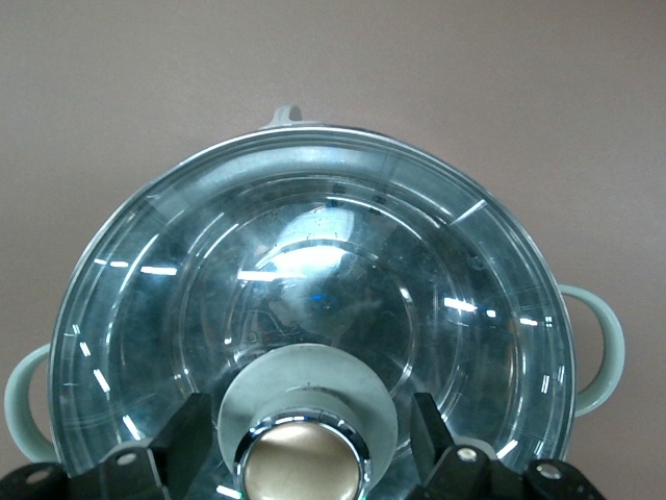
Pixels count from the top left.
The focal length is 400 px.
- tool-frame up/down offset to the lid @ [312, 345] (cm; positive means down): -2.9
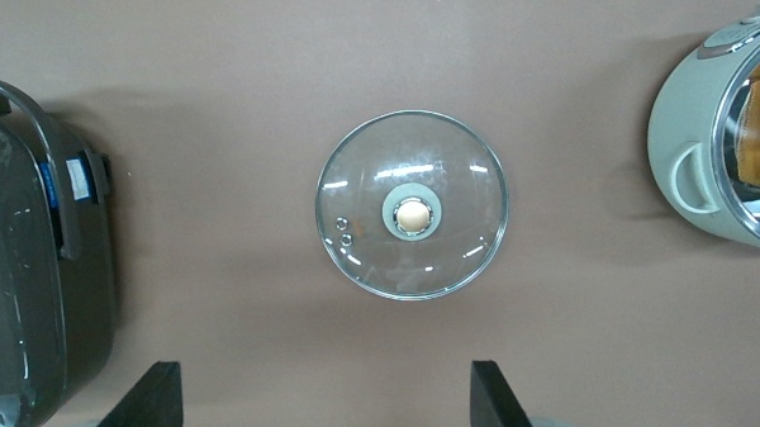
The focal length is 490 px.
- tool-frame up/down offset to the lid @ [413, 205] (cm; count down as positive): -0.3
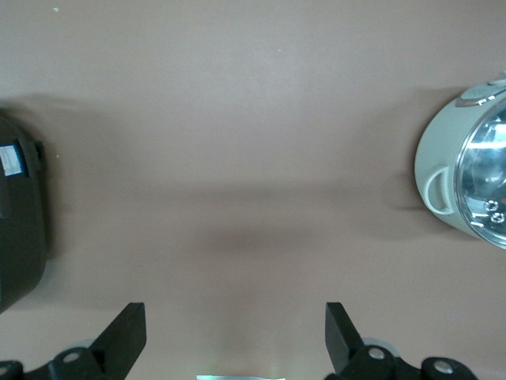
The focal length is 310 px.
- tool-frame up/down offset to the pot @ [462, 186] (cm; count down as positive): -4.9
